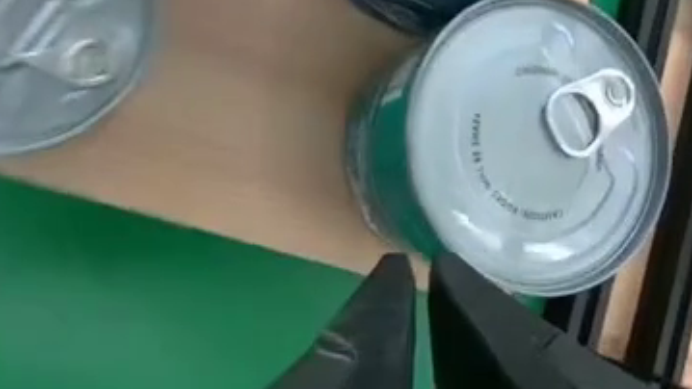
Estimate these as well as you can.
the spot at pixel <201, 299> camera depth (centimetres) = 25.5
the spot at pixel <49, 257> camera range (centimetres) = 23.9
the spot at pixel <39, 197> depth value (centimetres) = 23.8
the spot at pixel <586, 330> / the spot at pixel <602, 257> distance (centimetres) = 12.3
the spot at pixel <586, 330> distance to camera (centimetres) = 28.9
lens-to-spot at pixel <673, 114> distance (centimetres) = 31.4
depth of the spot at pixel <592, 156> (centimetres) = 17.9
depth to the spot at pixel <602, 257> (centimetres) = 18.1
